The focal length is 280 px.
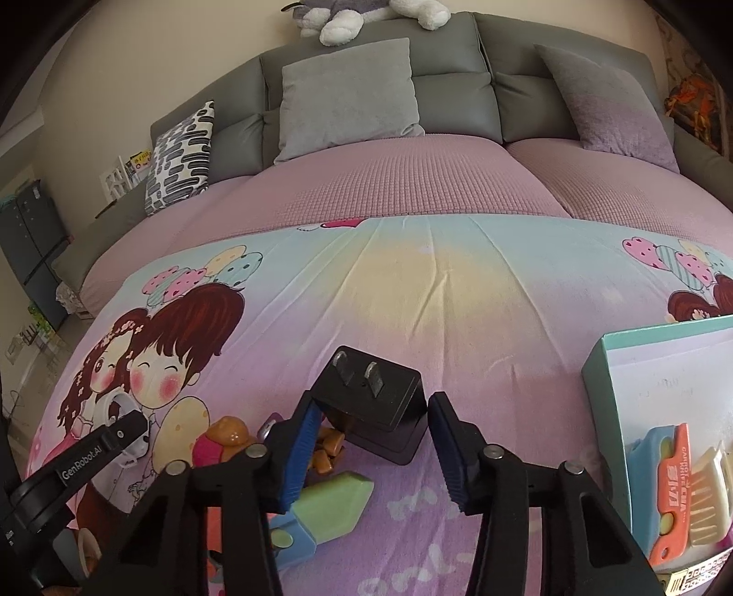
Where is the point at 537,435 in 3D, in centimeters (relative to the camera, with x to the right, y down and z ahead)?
(8.2, 5.5, 11.4)

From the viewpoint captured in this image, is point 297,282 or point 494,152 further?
point 494,152

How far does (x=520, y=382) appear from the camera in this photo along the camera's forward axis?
0.135m

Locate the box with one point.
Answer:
(660,367)

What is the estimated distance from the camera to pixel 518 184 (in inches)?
13.09

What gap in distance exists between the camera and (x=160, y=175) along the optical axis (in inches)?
28.35

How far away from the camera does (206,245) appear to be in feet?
1.243

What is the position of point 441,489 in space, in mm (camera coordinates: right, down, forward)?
(32, 76, 111)

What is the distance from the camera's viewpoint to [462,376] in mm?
147

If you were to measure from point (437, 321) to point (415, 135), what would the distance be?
2.007 feet

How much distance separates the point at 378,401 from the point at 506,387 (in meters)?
0.079

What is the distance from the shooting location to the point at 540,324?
0.155 metres

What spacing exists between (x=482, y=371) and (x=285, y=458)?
0.113 meters

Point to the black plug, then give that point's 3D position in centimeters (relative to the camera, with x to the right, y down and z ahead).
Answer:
[376,404], at (0.2, 2.9, 9.8)

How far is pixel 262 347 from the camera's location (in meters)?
0.187

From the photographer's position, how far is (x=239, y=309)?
0.726 ft

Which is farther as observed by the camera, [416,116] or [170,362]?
[416,116]

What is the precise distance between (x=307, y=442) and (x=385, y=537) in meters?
0.061

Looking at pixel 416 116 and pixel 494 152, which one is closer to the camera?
pixel 494 152
